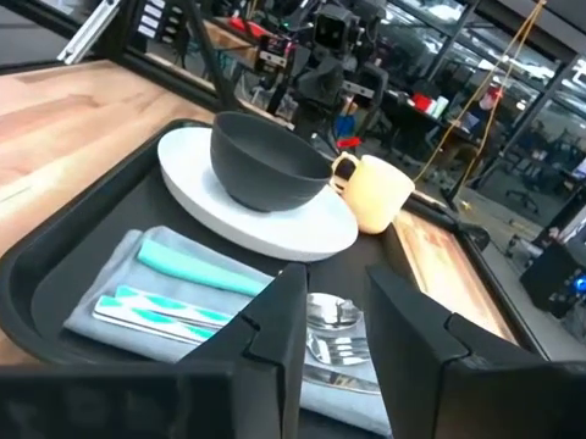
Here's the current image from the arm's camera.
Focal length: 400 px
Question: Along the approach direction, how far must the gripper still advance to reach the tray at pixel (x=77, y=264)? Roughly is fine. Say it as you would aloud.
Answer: seventeen centimetres

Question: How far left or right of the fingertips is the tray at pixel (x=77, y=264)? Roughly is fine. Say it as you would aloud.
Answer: left by nineteen centimetres

